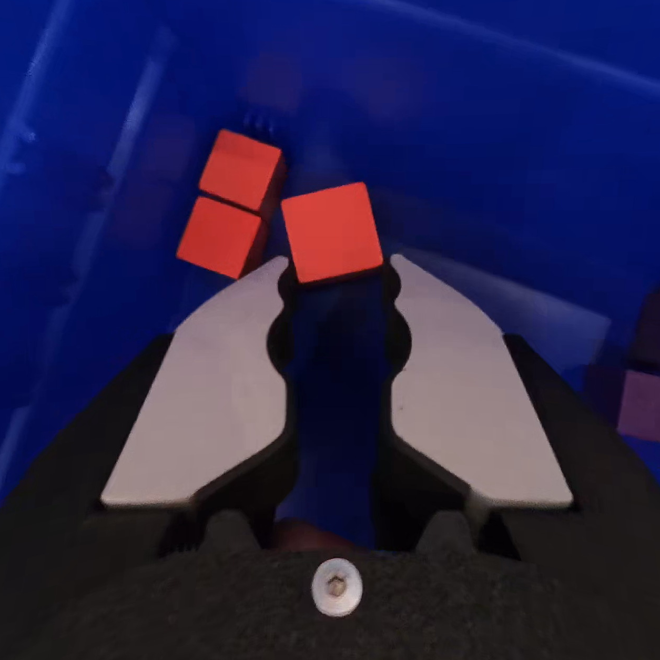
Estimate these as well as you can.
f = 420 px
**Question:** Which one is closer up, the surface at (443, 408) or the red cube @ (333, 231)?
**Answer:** The surface at (443, 408) is closer.

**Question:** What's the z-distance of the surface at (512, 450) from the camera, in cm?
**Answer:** Roughly 7.0 centimeters.

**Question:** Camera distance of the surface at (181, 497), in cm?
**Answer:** Approximately 6.5 centimeters.

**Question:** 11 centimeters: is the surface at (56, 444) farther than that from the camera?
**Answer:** No

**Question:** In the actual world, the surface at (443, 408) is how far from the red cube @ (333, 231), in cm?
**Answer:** That's roughly 6.5 centimeters.

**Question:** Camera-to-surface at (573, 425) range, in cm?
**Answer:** Depth: 7.4 centimeters.

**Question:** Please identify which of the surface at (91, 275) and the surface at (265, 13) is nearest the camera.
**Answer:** Looks like the surface at (265, 13).

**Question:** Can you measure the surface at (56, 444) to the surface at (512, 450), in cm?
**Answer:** They're about 7.5 centimeters apart.

